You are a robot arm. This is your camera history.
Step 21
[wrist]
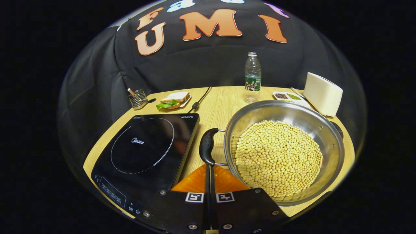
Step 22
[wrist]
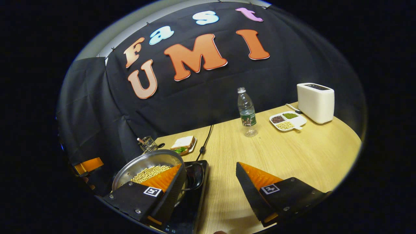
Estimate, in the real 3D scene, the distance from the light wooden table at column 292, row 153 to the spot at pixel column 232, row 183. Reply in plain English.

Estimated: 8.5 inches.

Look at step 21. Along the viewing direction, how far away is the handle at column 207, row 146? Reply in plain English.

Roughly 5.9 inches from the viewpoint.

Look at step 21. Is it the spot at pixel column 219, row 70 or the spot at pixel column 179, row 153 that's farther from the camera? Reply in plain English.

The spot at pixel column 219, row 70 is deeper.

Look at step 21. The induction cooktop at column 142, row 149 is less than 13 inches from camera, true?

Yes.

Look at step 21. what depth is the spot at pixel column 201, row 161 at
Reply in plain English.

The camera is 8.1 inches from the spot at pixel column 201, row 161.

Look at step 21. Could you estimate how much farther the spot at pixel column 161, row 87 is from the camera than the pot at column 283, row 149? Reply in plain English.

About 19.9 inches.

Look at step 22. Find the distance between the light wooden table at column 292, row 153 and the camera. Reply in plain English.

Looks like 9.2 inches.

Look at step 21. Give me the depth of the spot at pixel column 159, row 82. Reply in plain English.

26.1 inches from the camera.

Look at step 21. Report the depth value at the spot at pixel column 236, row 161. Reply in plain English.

Depth: 7.2 inches.

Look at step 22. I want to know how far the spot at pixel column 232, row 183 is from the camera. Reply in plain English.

Around 9.1 inches.

